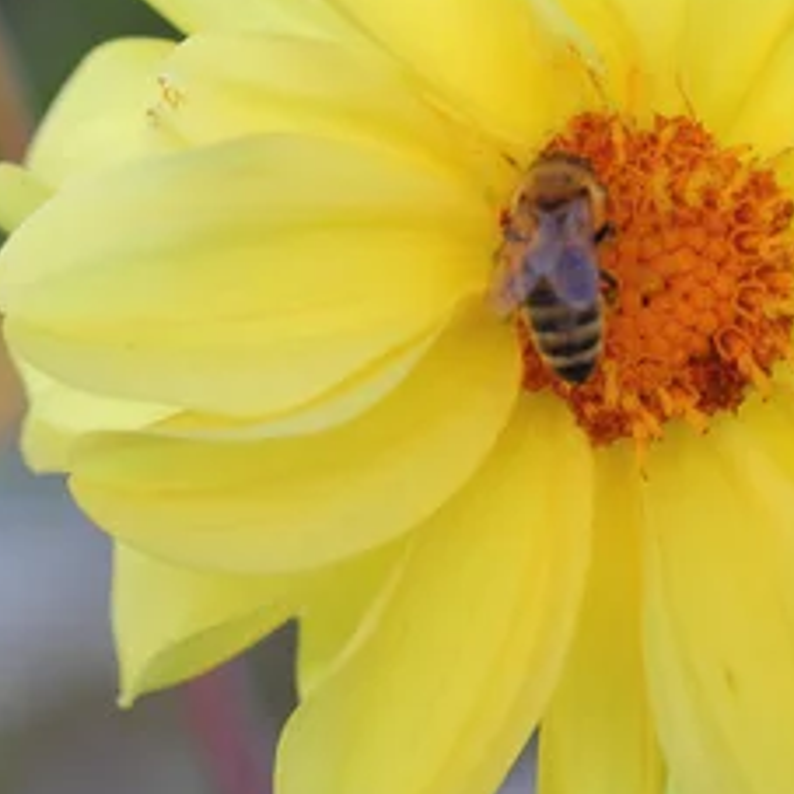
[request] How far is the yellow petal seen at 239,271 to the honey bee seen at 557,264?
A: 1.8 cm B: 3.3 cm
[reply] A
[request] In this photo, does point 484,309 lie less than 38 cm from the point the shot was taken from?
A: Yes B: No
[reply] A
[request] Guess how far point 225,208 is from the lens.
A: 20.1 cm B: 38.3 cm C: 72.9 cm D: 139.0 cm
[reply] A
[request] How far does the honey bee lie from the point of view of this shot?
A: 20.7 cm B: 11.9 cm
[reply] A
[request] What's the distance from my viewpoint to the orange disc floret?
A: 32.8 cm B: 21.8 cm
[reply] B
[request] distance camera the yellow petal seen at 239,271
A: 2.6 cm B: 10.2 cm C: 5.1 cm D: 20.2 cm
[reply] D
